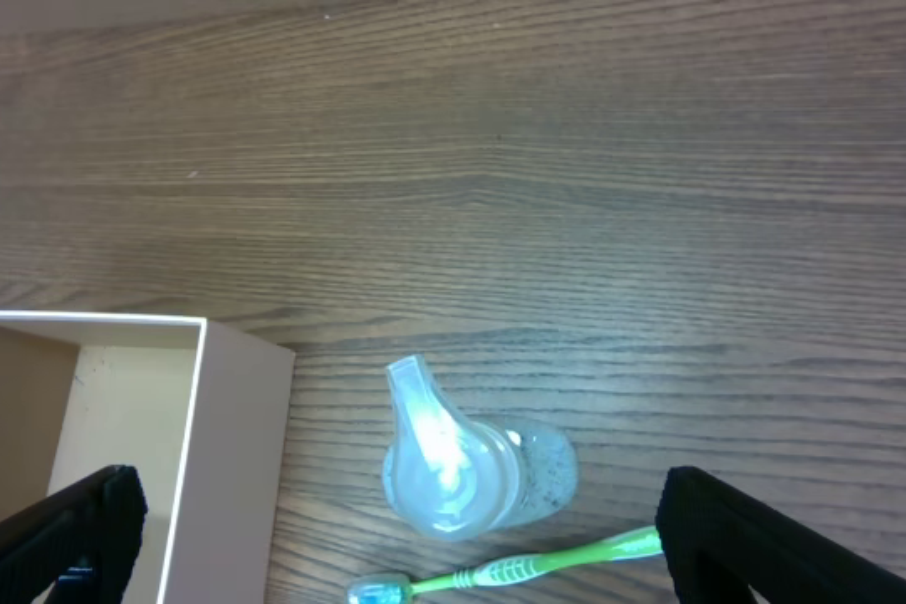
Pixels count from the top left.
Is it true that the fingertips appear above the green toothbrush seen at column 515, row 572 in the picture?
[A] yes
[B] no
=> A
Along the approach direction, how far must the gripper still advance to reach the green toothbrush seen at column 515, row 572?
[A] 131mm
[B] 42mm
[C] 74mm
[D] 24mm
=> A
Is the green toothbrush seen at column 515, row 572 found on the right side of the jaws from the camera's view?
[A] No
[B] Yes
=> B
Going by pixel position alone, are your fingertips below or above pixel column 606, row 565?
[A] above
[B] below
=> A
